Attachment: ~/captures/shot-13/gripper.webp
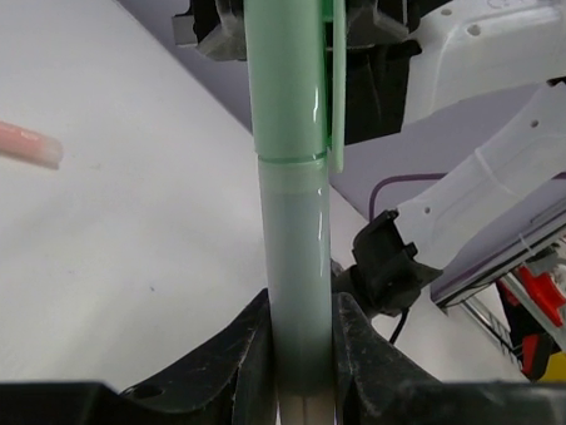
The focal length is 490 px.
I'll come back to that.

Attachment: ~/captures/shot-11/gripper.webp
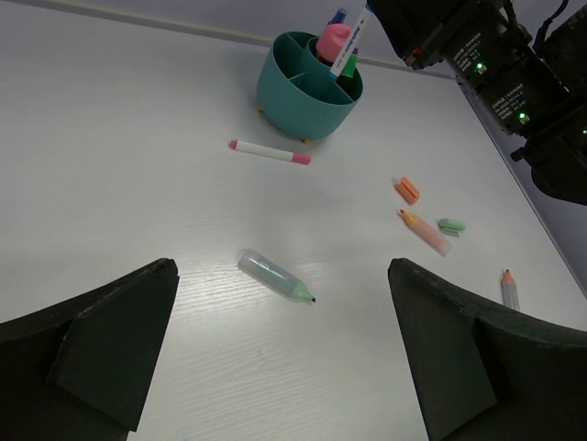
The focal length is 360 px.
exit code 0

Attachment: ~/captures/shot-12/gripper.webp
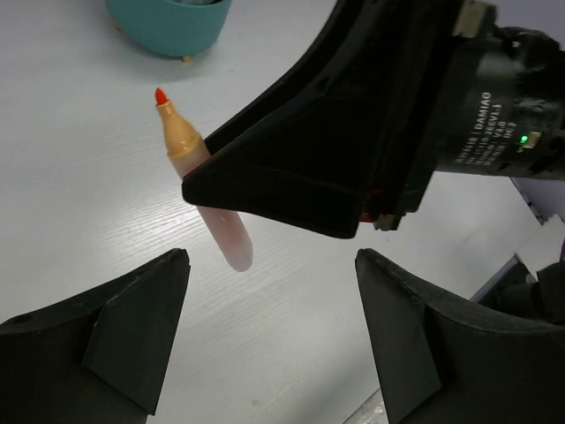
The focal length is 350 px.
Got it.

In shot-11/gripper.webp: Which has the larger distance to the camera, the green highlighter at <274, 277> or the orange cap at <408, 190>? orange cap
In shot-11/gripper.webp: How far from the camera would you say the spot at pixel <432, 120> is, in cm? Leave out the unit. 74.8
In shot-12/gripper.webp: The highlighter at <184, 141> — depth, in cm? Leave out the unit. 14.8
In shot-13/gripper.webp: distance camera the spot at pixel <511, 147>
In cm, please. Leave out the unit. 40.8
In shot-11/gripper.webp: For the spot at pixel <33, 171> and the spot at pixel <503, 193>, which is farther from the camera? spot at pixel <503, 193>
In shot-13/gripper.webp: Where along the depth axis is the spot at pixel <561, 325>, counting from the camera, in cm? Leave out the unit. 139.5
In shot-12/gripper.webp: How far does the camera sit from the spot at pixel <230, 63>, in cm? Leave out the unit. 48.3
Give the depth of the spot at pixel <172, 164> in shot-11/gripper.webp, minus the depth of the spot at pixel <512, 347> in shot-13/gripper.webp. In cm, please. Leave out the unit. -57.8
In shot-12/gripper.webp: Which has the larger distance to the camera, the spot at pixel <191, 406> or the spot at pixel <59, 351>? spot at pixel <191, 406>
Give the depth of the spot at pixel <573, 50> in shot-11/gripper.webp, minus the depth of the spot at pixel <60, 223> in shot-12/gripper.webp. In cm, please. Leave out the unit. -5.6
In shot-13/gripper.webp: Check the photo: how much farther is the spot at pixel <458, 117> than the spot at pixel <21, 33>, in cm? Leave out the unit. 22.2
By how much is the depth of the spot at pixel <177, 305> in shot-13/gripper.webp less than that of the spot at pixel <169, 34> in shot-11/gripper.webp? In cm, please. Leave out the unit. 13.9
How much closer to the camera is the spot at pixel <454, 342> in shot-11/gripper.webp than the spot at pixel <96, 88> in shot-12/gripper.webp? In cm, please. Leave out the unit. 29.8
